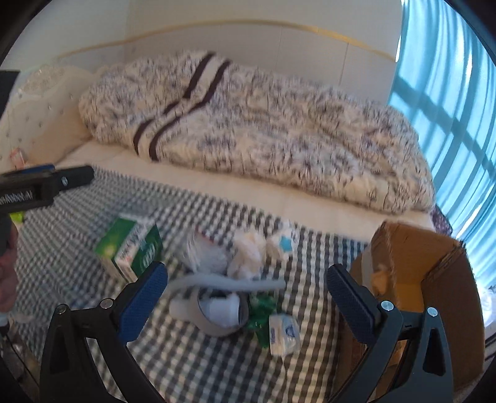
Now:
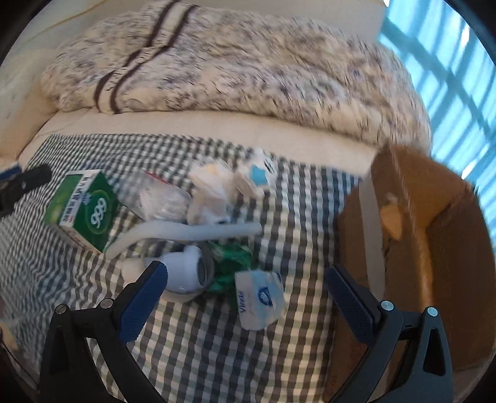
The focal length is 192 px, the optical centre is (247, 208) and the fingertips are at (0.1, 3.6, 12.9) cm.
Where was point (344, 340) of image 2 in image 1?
[345, 364]
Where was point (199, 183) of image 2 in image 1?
[241, 247]
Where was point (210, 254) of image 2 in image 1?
[246, 301]
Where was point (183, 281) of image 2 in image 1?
[225, 319]
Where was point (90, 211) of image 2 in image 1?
[143, 254]
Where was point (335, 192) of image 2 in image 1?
[344, 257]
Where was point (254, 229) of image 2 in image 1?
[279, 285]
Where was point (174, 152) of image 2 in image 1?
[214, 213]
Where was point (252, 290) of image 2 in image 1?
[281, 327]
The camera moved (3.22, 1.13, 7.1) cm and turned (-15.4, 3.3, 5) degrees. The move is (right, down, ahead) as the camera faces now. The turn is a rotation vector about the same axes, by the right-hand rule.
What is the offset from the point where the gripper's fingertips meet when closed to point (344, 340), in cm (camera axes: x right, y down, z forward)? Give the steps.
Same point in image 1: (345, 364)
Lens distortion: too large to triangulate
Depth by eye ≈ 15.0 cm
Right of the camera ≈ 10.4 cm
Down from the camera ≈ 14.2 cm
From the fingertips = (right, down, depth) - fingertips = (10.4, 14.2, 15.0) - (0.1, 3.6, 12.9) = (10.3, 10.6, 2.1) cm
Would closing now pinch that exact spot? no
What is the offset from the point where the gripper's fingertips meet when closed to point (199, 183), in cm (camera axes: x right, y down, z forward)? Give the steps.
Same point in image 1: (241, 247)
Lens distortion: small
With the camera's turn undone = (241, 247) rotated by (15.4, -3.3, -5) degrees = (231, 196)
Disparity in x = 231 - 199 = 32 px
Pixels from centre = 231 - 247 = -16 px
Depth = (focal length × move right - pixels from centre × move ahead) / disparity = (192 × 3.22 - (-16) × 7.1) / 32 = (618.24 - (-113.6)) / 32 = 731.84 / 32 = 22.9 cm
Right of the camera ≈ -5.9 cm
Down from the camera ≈ -3.1 cm
From the fingertips = (right, down, depth) - fingertips = (-5.9, -3.1, 22.9) - (0.1, 3.6, 12.9) = (-6.0, -6.7, 10.0) cm
Would closing now pinch that exact spot? no
